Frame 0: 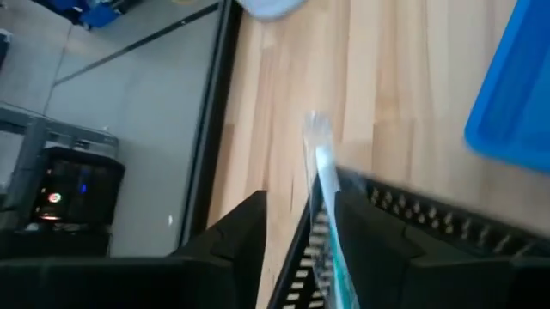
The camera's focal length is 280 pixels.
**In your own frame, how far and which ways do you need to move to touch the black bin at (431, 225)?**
right 57 millimeters, then down 14 millimeters, then forward 7 millimeters

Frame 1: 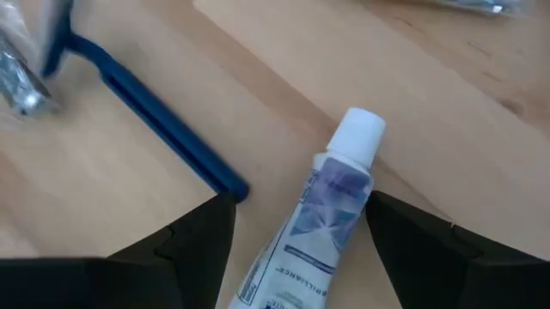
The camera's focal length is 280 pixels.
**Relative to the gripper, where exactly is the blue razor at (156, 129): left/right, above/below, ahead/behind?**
left 63 millimeters, then up 25 millimeters, then forward 21 millimeters

